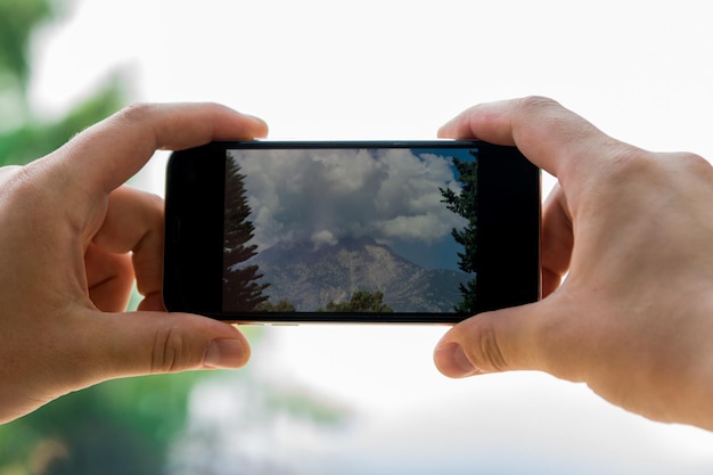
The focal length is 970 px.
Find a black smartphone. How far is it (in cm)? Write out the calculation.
Location: (351, 232)
Edges: (166, 232), (539, 229)
Apparent size = sqrt((539 - 166)^2 + (232 - 229)^2) = 373 px
Actual size: about 13.9 cm
Depth = focal length * actual size / apparent size = 970 * 13.9 / 373 = 36.1 cm
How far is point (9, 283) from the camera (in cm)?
33.2
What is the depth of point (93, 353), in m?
0.333
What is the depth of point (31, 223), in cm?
33.7
